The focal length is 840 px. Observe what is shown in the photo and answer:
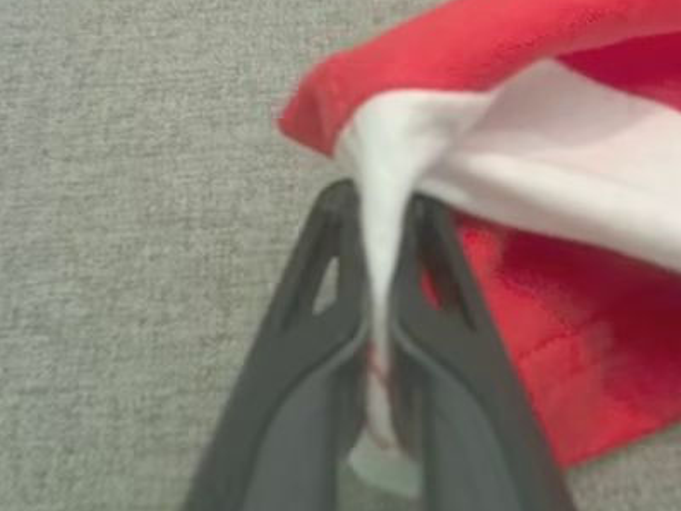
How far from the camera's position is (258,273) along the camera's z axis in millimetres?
132

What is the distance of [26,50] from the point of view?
162mm

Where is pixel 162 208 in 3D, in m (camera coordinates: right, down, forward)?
(-0.029, -0.008, 0.139)

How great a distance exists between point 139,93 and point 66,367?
54mm

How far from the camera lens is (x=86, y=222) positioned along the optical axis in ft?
0.457

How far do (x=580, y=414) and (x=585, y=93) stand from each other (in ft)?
0.151

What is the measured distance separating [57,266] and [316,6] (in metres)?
0.071

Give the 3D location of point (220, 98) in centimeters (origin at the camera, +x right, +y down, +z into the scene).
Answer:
(-2.2, -2.9, 15.2)

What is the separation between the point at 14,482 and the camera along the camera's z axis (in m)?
0.118

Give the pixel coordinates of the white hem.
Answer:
(400, 144)

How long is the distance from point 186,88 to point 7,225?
40mm

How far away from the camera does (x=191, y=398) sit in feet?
0.401

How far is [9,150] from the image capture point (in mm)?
149

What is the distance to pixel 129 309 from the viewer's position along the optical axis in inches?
5.12

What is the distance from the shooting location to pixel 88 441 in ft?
0.394
